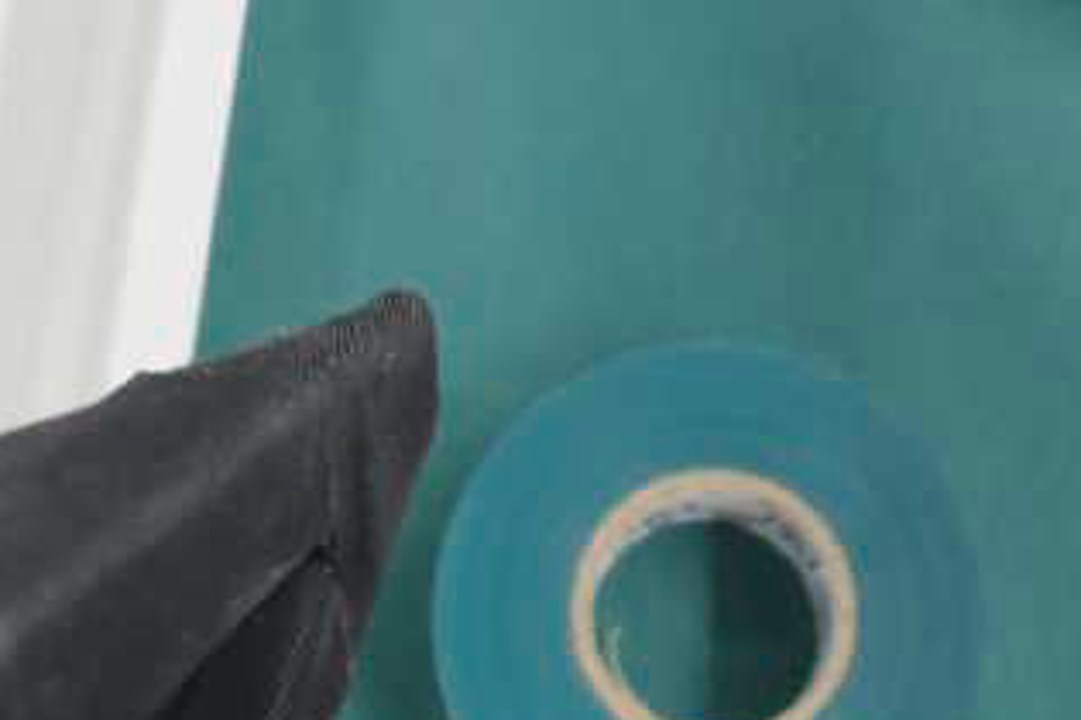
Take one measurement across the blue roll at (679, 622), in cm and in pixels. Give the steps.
Actual size: about 7.1 cm
Opposite edges: (434, 622), (979, 622)
Size in the image = 979 - 434 = 545 px
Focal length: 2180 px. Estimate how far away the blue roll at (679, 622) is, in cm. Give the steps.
Depth = focal length * actual size / size in the image = 2180 * 7.1 / 545 = 28.4 cm
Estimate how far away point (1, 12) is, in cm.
31.3
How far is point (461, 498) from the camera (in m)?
0.284
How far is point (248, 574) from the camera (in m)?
0.126
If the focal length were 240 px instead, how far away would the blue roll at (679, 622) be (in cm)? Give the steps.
Depth = focal length * actual size / size in the image = 240 * 7.1 / 545 = 3.1 cm
